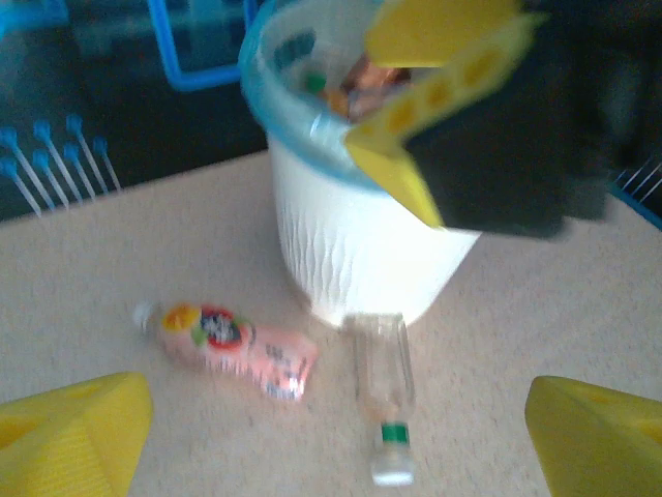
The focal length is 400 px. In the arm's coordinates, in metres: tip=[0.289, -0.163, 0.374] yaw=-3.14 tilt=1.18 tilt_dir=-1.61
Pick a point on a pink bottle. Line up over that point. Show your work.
Pink bottle: at (233, 347)
Spot straight below the gripper: below the picture
Gap right in the picture ≈ -0.077 m
Gap up in the picture ≈ 0.154 m
Picture right, in the arm's axes = (cos(yaw), sin(yaw)) = (cos(-3.14), sin(-3.14)) = (-1.000, -0.002)
Picture up, in the arm's axes = (-sin(yaw), cos(yaw)) = (0.002, -1.000)
Move = gap right * picture right + gap up * picture up = -0.077 * (-1.000, -0.002) + 0.154 * (0.002, -1.000) = (0.077, -0.154) m
Goal = tip + move = (0.289, -0.163) + (0.077, -0.154) = (0.366, -0.317) m
Length of the move = sqrt(0.077^2 + (-0.154)^2) = 0.172 m
Lined up before the move (within 0.02 m)? 0.172 >= 0.02, so no
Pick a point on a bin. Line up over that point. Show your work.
Bin: at (352, 250)
Spot straight below the gripper: below the picture
Gap right in the picture ≈ 0.031 m
Gap up in the picture ≈ 0.192 m
Picture right, in the arm's axes = (cos(yaw), sin(yaw)) = (cos(-3.14), sin(-3.14)) = (-1.000, -0.002)
Picture up, in the arm's axes = (-sin(yaw), cos(yaw)) = (0.002, -1.000)
Move = gap right * picture right + gap up * picture up = 0.031 * (-1.000, -0.002) + 0.192 * (0.002, -1.000) = (-0.031, -0.192) m
Goal = tip + move = (0.289, -0.163) + (-0.031, -0.192) = (0.258, -0.355) m
Length of the move = sqrt((-0.031)^2 + (-0.192)^2) = 0.194 m
Lined up before the move (within 0.02 m)? 0.194 >= 0.02, so no
